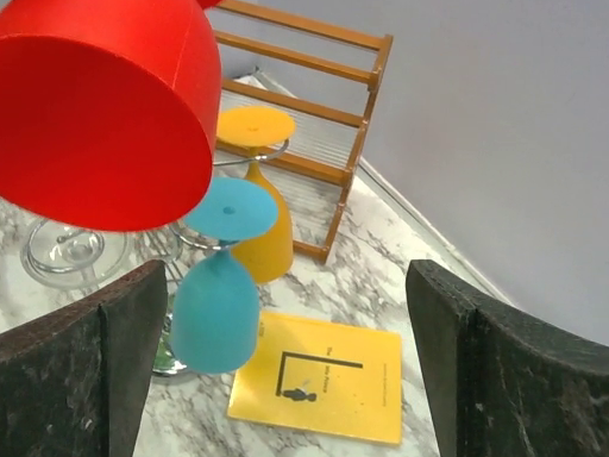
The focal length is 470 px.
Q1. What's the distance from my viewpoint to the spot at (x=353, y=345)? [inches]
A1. 25.6 inches.

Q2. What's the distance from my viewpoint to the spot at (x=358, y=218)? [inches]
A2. 32.1 inches.

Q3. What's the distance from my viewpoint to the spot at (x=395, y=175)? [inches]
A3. 33.8 inches.

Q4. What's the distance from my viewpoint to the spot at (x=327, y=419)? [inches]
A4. 23.1 inches.

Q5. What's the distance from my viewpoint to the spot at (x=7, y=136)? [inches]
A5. 5.6 inches.

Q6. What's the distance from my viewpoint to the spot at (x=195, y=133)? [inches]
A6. 5.6 inches.

